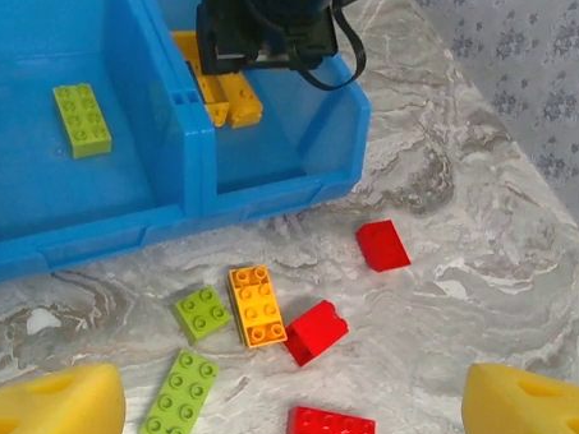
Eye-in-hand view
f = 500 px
<question>As seen in the photo, which lies farther from the camera: the surface at (56, 7) or the surface at (106, 389)?</question>
<answer>surface at (56, 7)</answer>
<question>Say the depth of the surface at (561, 317). (in mm) Just the number.</question>
<answer>522</answer>
<question>How far is the surface at (106, 389) away from the surface at (293, 402)? (in mm) Just the number.</question>
<answer>320</answer>
<question>what depth is the surface at (496, 349) at
(in mm) Just the number.</question>
<answer>474</answer>
<question>How far away from the viewer does the surface at (293, 402) sit? (in mm) Just the number.</question>
<answer>384</answer>
<question>Quick one: depth of the surface at (269, 157)? (in mm) Just the number.</question>
<answer>490</answer>
